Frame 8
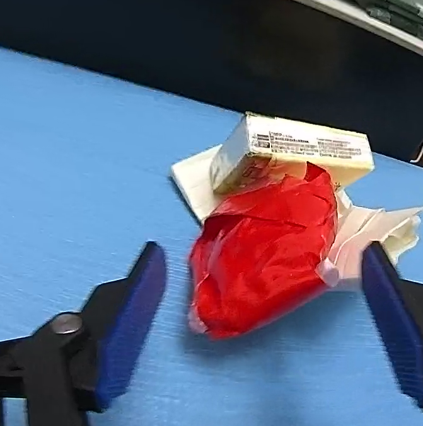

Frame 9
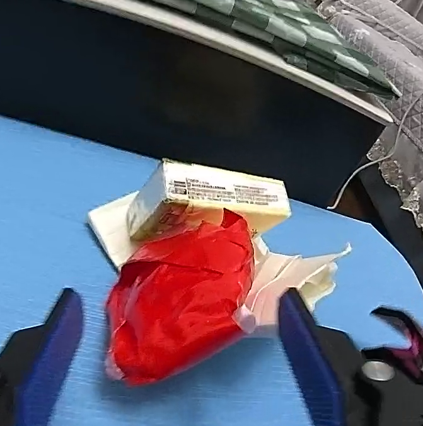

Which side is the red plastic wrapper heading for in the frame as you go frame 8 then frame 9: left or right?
Left
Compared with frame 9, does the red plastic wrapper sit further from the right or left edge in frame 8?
Left
